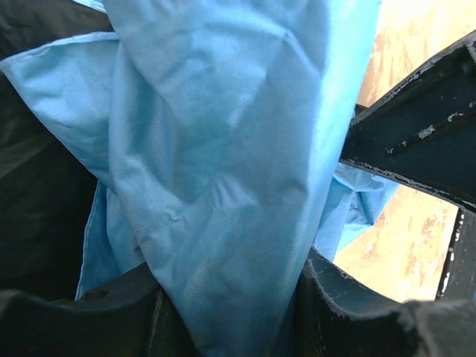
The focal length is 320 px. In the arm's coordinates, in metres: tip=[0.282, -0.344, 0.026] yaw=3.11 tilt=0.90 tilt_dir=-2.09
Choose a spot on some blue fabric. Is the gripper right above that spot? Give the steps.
Blue fabric: pixel (195, 103)
Spot straight below the gripper: (233, 227)
Offset right in the image ≈ -0.039 m
Offset up in the image ≈ 0.051 m
Image right, in the arm's axes = (cos(yaw), sin(yaw)) = (cos(3.11), sin(3.11)) = (-1.000, 0.032)
Image up, in the arm's axes = (-sin(yaw), cos(yaw)) = (-0.032, -1.000)
Move = offset right * image right + offset up * image up = -0.039 * (-1.000, 0.032) + 0.051 * (-0.032, -1.000) = (0.037, -0.052) m
New position = tip + move = (0.282, -0.344) + (0.037, -0.052) = (0.319, -0.396) m
Distance to move = sqrt(0.037^2 + (-0.052)^2) = 0.064 m
Lined up (within 0.02 m)? 0.064 >= 0.02, so no
